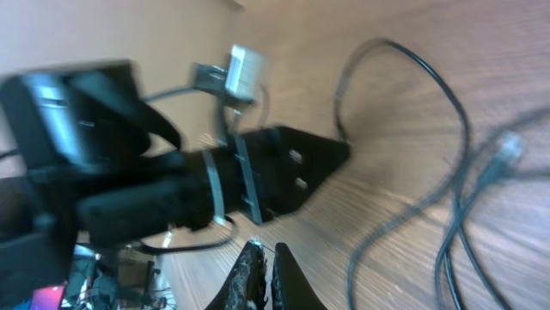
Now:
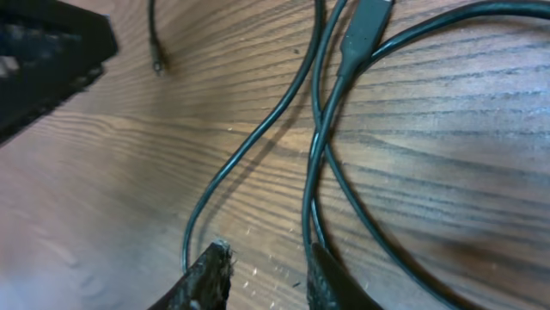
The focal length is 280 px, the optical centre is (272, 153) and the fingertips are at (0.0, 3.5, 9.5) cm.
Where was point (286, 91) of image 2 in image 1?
[435, 185]
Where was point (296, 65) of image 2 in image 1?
[444, 169]
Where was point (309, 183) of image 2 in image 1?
[446, 244]
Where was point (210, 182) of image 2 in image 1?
[376, 227]
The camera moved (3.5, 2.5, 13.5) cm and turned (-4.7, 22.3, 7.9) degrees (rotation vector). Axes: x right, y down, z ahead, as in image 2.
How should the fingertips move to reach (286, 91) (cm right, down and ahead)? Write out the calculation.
Same point in image 1: (435, 185)
Lens distortion: small
Without the rotation = (435, 185) rotated by (4.7, -22.3, -7.9) degrees = (312, 146)
Parallax in y = 146 - 91 = 55 px
Pixels from centre = 146 - 153 = -7 px
Depth = (focal length * move down - pixels from centre * move ahead) / parallax = (280 * 2.5 - (-7) * 13.5) / 55 = (700 - (-94.5)) / 55 = 794.5 / 55 = 14.4 cm
Right of the camera = (x - centre x) * depth / focal length = (286 - 272) * 14.4 / 280 = 0.7 cm
Down from the camera = (y - centre y) * depth / focal length = (91 - 153) * 14.4 / 280 = -3.2 cm
Offset = (right, down, depth) - fingertips = (0.7, -3.2, 14.4) - (0.0, 3.5, 9.5) = (0.7, -6.7, 4.9) cm
Is that point where the fingertips would close? no
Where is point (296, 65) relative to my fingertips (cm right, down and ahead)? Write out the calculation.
Same point in image 1: (444, 169)
Lens distortion: small
Without the rotation = (444, 169) rotated by (4.7, -22.3, -7.9) degrees = (317, 132)
Parallax in y = 132 - 65 = 67 px
Pixels from centre = 132 - 153 = -21 px
Depth = (focal length * move down - pixels from centre * move ahead) / parallax = (280 * 2.5 - (-21) * 13.5) / 67 = (700 - (-283.5)) / 67 = 983.5 / 67 = 14.7 cm
Right of the camera = (x - centre x) * depth / focal length = (296 - 272) * 14.7 / 280 = 1.3 cm
Down from the camera = (y - centre y) * depth / focal length = (65 - 153) * 14.7 / 280 = -4.6 cm
Offset = (right, down, depth) - fingertips = (1.3, -4.6, 14.7) - (0.0, 3.5, 9.5) = (1.3, -8.1, 5.2) cm
Is that point where the fingertips would close? no
